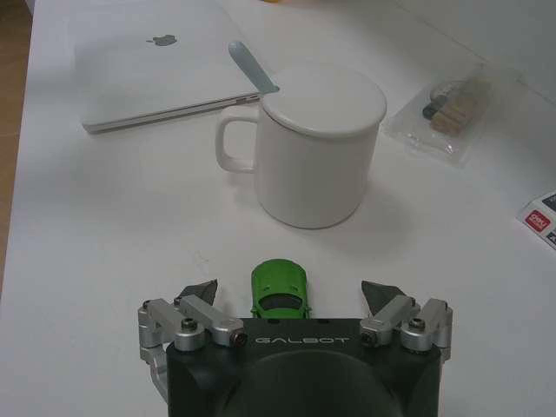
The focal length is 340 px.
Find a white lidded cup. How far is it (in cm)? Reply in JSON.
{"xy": [317, 156], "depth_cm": 21.7}
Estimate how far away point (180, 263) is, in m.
0.25
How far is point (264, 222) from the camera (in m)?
0.27
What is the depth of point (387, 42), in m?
0.50
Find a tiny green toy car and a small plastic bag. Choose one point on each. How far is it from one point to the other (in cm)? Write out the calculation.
Tiny green toy car: at (278, 291), depth ~ 21.6 cm
Small plastic bag: at (447, 108), depth ~ 36.3 cm
Offset across the image ~ 24.5 cm
Depth offset = 36.3 - 21.6 = 14.7 cm
Total distance = sqrt(offset across the image**2 + depth offset**2) = sqrt(24.5**2 + 14.7**2) = 28.6 cm
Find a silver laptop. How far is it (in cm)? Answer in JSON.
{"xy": [166, 65], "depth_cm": 40.5}
